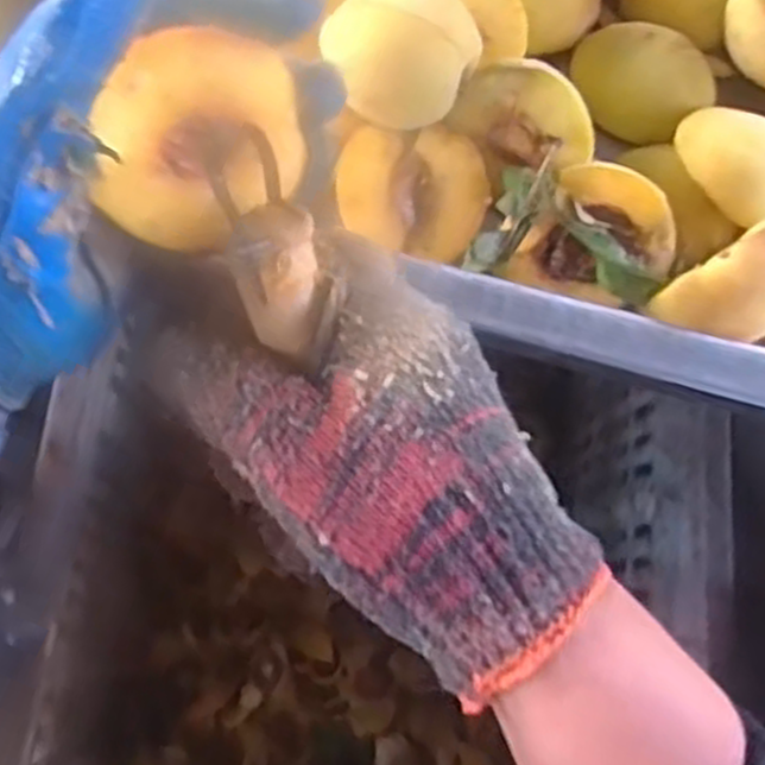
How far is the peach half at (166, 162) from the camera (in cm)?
27.7
